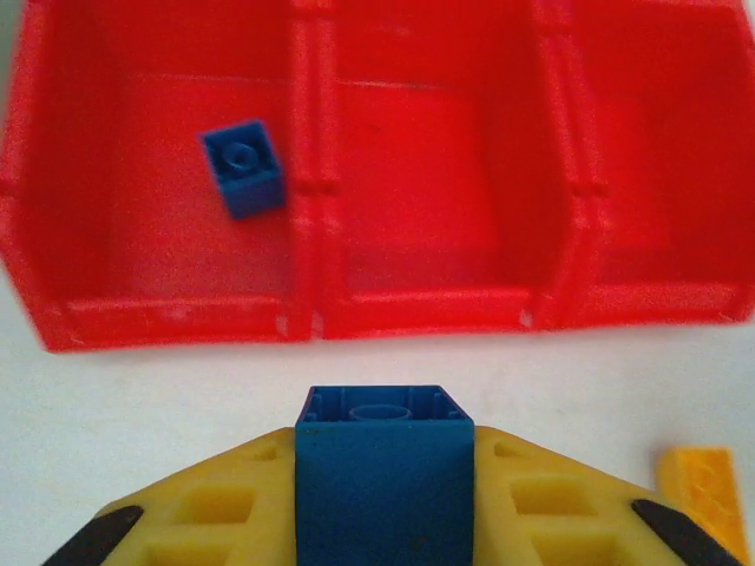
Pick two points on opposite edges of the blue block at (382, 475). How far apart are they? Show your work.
Real size ≈ 2.8 cm
Edge pixels: (296, 475), (473, 475)
Apparent size = 473 - 296 = 177 px
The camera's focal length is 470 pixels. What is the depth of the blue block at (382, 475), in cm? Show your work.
Distance from the camera = focal length · real size / apparent size = 470 · 2.8 / 177 = 7.4 cm
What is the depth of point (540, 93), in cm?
22.9
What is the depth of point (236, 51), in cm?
26.1
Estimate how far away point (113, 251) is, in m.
0.246
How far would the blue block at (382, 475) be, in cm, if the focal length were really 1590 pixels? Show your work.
Distance from the camera = focal length · real size / apparent size = 1590 · 2.8 / 177 = 25.2 cm
